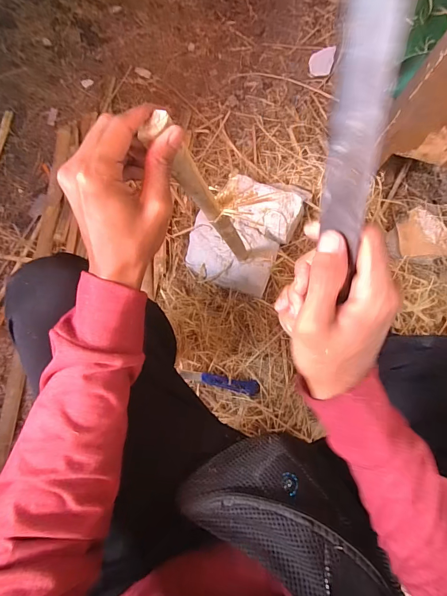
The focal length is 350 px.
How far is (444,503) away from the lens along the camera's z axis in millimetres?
259

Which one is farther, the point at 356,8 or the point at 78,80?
the point at 78,80

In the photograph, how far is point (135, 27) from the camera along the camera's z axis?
1.05 m

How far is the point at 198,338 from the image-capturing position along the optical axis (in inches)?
29.53

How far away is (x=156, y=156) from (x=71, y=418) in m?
0.21

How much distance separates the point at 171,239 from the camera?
814 mm

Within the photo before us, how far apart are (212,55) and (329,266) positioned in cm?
107.4

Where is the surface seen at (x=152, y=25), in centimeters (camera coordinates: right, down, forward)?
(-21.7, -82.7, 105.1)

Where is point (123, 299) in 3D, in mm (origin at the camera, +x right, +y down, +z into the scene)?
(-78, 1, 268)

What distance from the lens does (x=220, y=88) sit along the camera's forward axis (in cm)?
99.2

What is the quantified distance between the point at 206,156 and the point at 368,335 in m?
0.81

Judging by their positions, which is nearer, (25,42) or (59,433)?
(59,433)

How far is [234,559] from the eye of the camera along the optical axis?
339 millimetres

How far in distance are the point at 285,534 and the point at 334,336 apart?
201 millimetres

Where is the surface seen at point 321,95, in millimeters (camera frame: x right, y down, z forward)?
(280, -577, 987)

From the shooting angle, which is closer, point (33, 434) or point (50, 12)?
point (33, 434)

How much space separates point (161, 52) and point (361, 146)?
109.3 cm

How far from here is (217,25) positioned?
1052 mm

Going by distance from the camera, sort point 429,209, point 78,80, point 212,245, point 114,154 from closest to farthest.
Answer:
point 114,154
point 212,245
point 429,209
point 78,80

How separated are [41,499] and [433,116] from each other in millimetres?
838

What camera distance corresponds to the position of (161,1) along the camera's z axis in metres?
1.08

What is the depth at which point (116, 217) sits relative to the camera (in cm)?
24.4

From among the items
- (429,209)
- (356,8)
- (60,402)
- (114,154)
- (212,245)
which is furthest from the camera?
(429,209)
